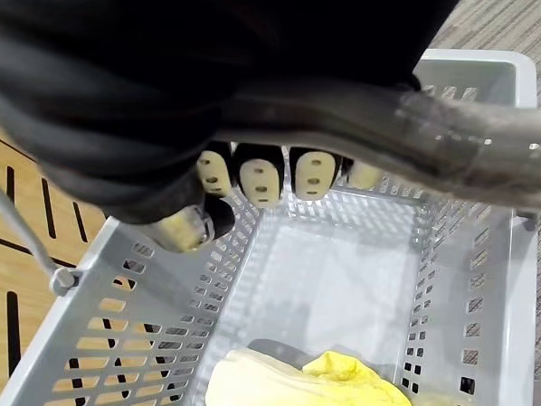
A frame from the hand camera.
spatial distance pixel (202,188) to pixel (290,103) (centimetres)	4.5
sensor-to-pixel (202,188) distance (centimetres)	9.4
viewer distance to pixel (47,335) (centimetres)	17.1
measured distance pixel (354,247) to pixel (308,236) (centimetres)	6.2
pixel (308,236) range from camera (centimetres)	37.6
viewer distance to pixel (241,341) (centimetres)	33.0
